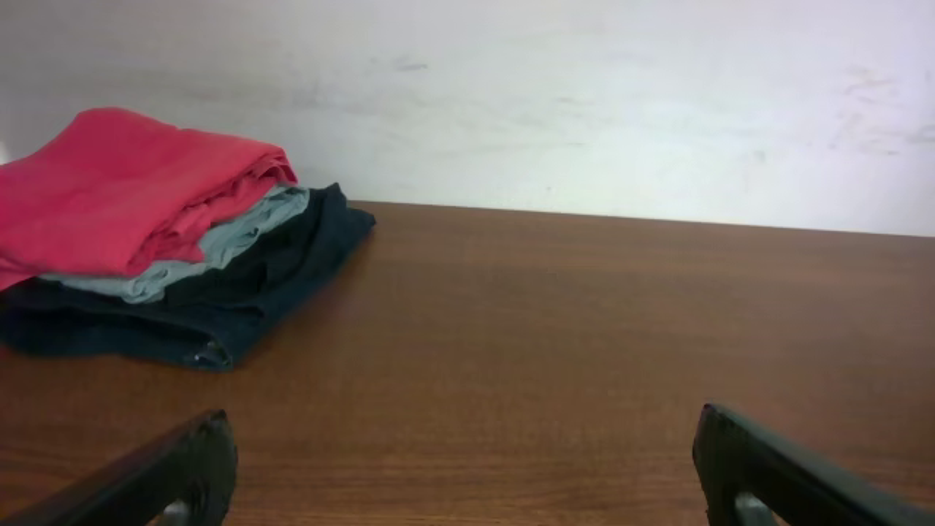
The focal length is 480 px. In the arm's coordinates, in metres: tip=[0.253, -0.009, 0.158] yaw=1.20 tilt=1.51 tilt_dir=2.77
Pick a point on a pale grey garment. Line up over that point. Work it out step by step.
Pale grey garment: at (231, 235)
Spot straight below the gripper: below the image
Gap right in the image ≈ -0.193 m
Gap up in the image ≈ 0.293 m
Image right, in the arm's axes = (cos(yaw), sin(yaw)) = (cos(1.20), sin(1.20)) = (0.362, 0.932)
Image up, in the arm's axes = (-sin(yaw), cos(yaw)) = (-0.932, 0.362)
Move = gap right × image right + gap up × image up = -0.193 × (0.362, 0.932) + 0.293 × (-0.932, 0.362) = (-0.343, -0.074) m
New position = tip + move = (0.253, -0.009) + (-0.343, -0.074) = (-0.090, -0.083) m
Length of the move = √((-0.343)² + (-0.074)²) = 0.351 m
Lined up already (within 0.02 m)? 0.351 ≥ 0.02, so no
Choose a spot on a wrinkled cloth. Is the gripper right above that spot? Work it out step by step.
Wrinkled cloth: at (199, 330)
Spot straight below the gripper: below the image
Gap right in the image ≈ -0.180 m
Gap up in the image ≈ 0.200 m
Image right, in the arm's axes = (cos(yaw), sin(yaw)) = (cos(1.20), sin(1.20)) = (0.362, 0.932)
Image up, in the arm's axes = (-sin(yaw), cos(yaw)) = (-0.932, 0.362)
Move = gap right × image right + gap up × image up = -0.180 × (0.362, 0.932) + 0.200 × (-0.932, 0.362) = (-0.252, -0.095) m
New position = tip + move = (0.253, -0.009) + (-0.252, -0.095) = (0.001, -0.104) m
Length of the move = √((-0.252)² + (-0.095)²) = 0.269 m
Lined up (within 0.02 m)? 0.269 ≥ 0.02, so no
